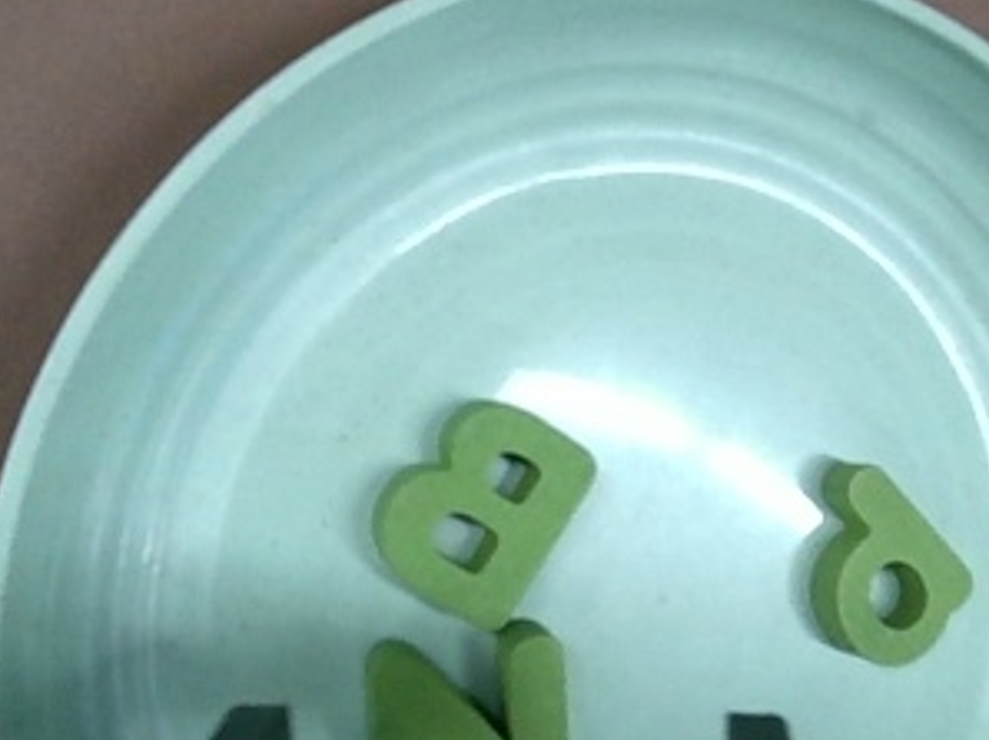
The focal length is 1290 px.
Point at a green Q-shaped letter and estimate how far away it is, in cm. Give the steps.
Pixel: (884, 565)
Endpoints: (816, 612), (924, 519)
Apparent size = sqrt((924 - 816)**2 + (612 - 519)**2) = 143 px
Real size ~ 2.4 cm
Distance from the camera = focal length * real size / apparent size = 1290 * 2.4 / 143 = 21.7 cm
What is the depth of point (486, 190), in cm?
19.0
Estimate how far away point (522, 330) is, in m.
0.20
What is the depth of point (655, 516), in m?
0.20
